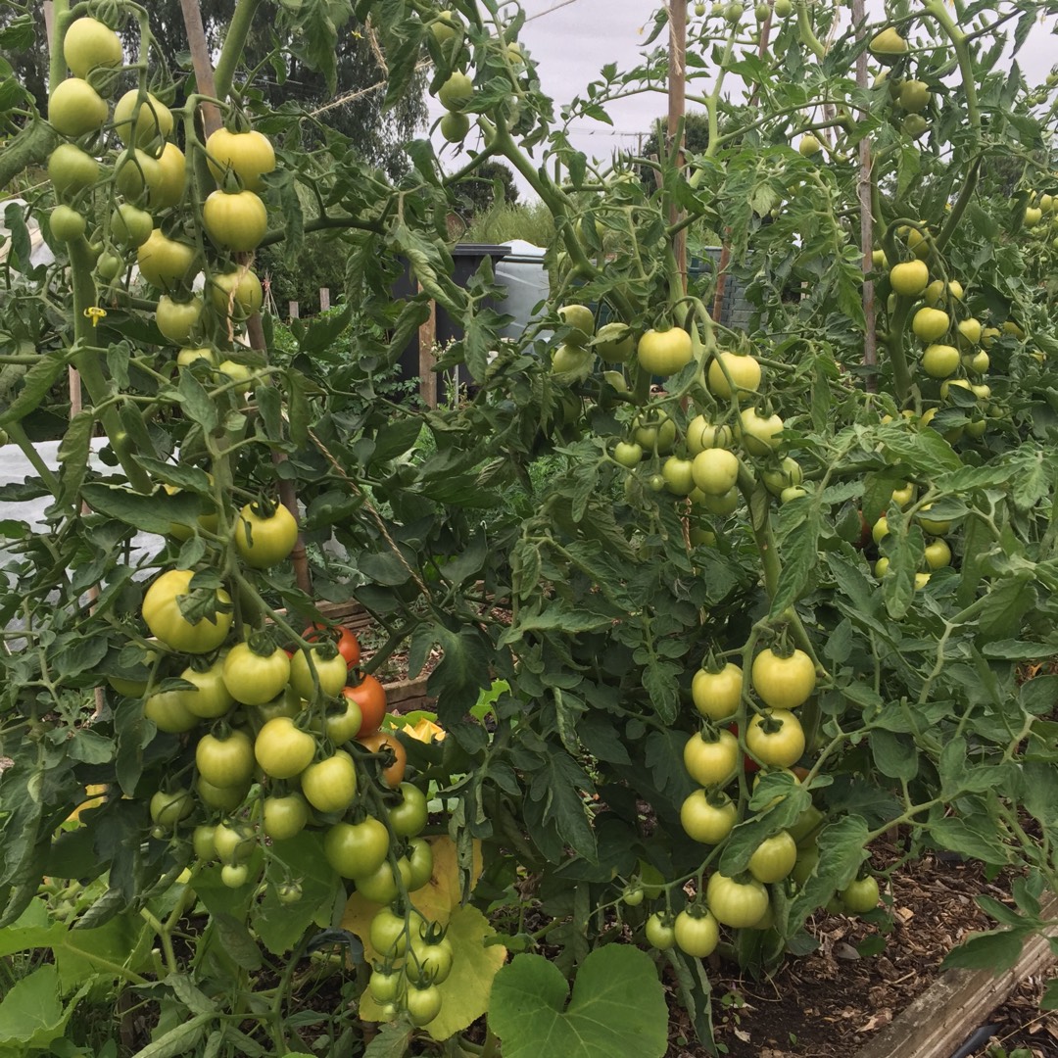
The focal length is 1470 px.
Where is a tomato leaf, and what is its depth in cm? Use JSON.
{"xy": [987, 951], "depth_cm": 126.5}
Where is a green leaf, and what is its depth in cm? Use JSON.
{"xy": [313, 893], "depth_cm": 143.7}
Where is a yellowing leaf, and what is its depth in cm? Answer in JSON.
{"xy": [460, 937], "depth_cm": 150.7}
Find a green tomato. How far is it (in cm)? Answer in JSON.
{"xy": [256, 671], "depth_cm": 118.1}
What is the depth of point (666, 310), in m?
1.357
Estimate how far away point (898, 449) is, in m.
1.191
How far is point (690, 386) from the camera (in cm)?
129.2
